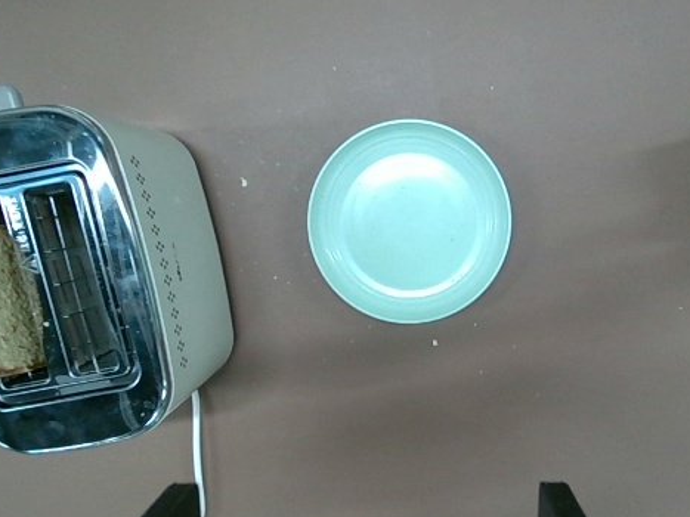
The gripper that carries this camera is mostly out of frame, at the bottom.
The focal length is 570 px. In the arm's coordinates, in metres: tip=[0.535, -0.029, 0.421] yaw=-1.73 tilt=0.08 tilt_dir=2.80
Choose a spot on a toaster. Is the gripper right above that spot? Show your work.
Toaster: pixel (99, 198)
Going straight down, the gripper lands at: (403, 270)
Error right in the image ~ -0.207 m
Error up in the image ~ 0.080 m
Image right, in the arm's axes = (cos(yaw), sin(yaw)) = (cos(-1.73), sin(-1.73)) = (-0.159, -0.987)
Image up, in the arm's axes = (-sin(yaw), cos(yaw)) = (0.987, -0.159)
Move = error right * image right + error up * image up = -0.207 * (-0.159, -0.987) + 0.080 * (0.987, -0.159) = (0.112, 0.192) m
Goal = tip + move = (0.535, -0.029) + (0.112, 0.192) = (0.647, 0.163) m
Length of the move = sqrt(0.112**2 + 0.192**2) = 0.222 m
Lined up (within 0.02 m)? 0.222 >= 0.02, so no
